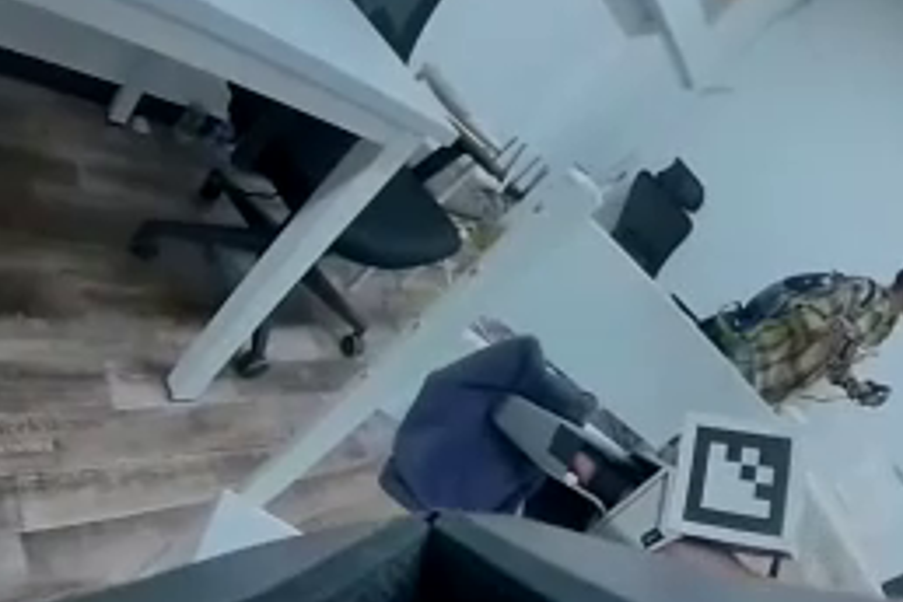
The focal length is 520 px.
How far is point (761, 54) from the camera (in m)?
2.578
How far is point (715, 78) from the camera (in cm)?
272.4
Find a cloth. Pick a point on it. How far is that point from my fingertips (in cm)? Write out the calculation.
Where the fingertips would meet: pixel (463, 511), depth ≈ 11.0 cm
Cloth: pixel (453, 460), depth ≈ 35.0 cm
Ahead = object depth - fingertip depth = 35.0 - 11.0 = 24.0 cm
Right of the fingertips ≈ 1.0 cm
Down from the fingertips ≈ 7.8 cm
Distance = √(ahead² + right² + down²) = √(24.0² + 1.0² + 7.8²) = 25.3 cm
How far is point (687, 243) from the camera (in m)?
2.745
